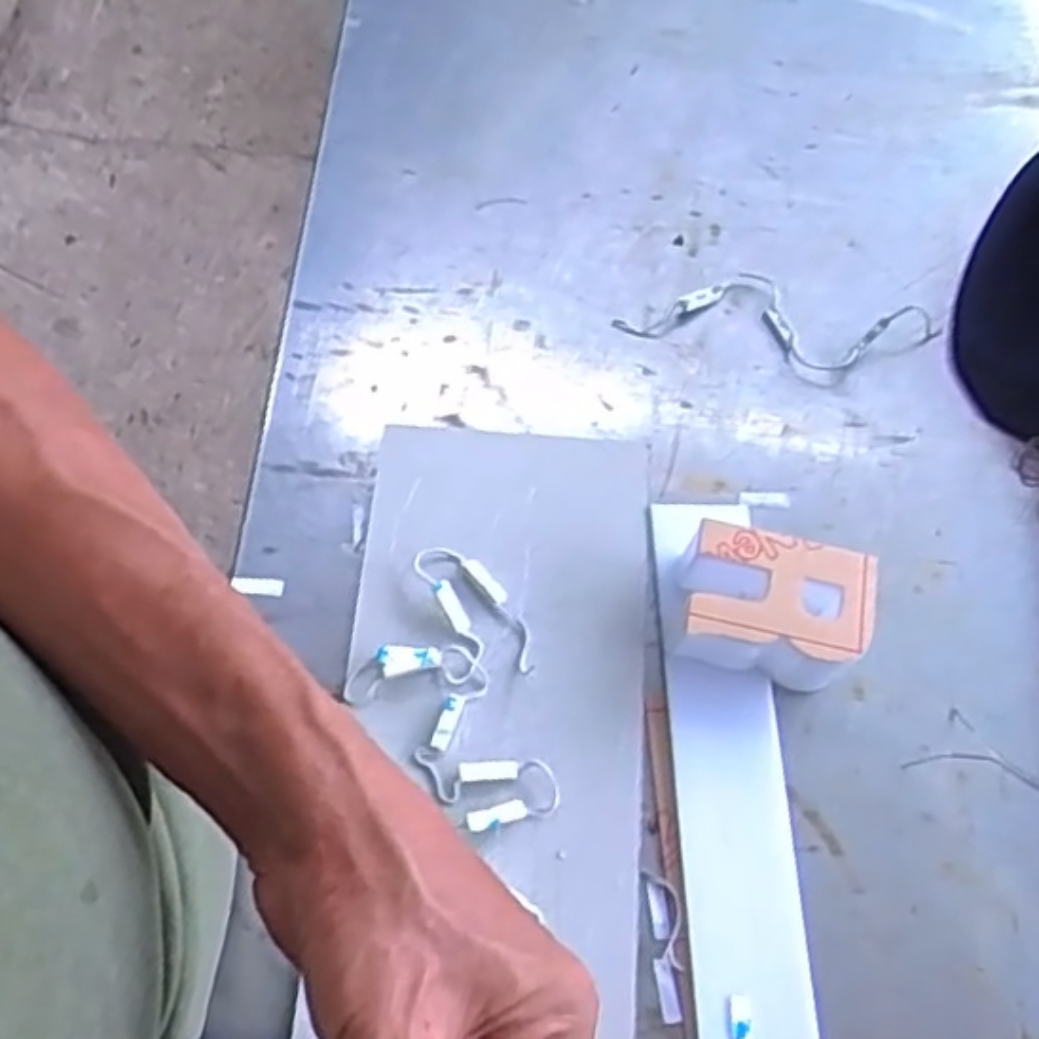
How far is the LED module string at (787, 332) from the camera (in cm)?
58.3
